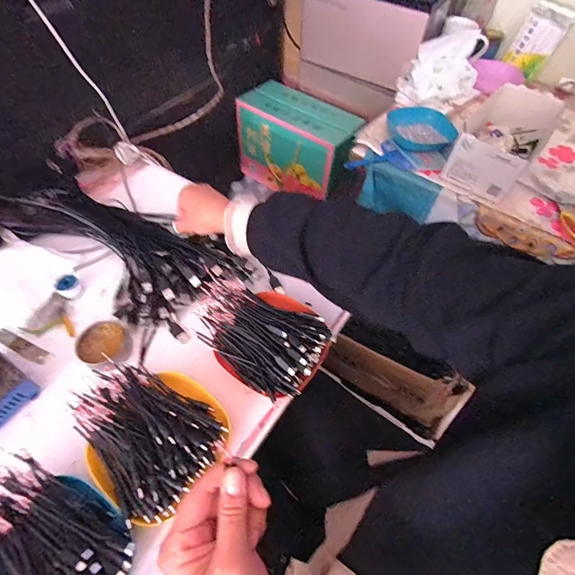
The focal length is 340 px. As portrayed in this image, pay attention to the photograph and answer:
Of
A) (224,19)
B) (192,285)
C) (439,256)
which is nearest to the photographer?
(439,256)

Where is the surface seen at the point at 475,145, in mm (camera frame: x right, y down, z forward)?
(323, -244, 592)

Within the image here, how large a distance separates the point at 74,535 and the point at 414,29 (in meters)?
0.983

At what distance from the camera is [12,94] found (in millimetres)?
561

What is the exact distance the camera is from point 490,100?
74.5 cm

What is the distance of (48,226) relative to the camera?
572 mm

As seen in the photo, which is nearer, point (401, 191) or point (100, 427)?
point (100, 427)

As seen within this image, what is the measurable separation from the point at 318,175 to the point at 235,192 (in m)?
0.308

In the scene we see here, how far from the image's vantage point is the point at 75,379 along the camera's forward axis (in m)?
0.452

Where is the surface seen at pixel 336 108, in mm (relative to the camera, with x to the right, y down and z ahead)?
(135, -488, 940)

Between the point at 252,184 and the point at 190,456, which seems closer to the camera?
the point at 190,456

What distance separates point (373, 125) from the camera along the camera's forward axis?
0.720 metres

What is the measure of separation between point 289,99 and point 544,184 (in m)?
0.642

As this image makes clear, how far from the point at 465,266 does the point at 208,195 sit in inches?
12.84

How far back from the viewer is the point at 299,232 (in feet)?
1.191

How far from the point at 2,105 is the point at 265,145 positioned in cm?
58.6

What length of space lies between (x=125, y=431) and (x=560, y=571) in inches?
14.64

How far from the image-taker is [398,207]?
71.4 centimetres

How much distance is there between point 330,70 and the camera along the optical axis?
0.898 m

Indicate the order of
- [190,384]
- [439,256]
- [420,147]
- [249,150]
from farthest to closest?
[249,150], [420,147], [190,384], [439,256]

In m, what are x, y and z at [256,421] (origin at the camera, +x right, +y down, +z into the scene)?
(-0.038, 0.165, 0.424)

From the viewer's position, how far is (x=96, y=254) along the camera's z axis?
0.565 m
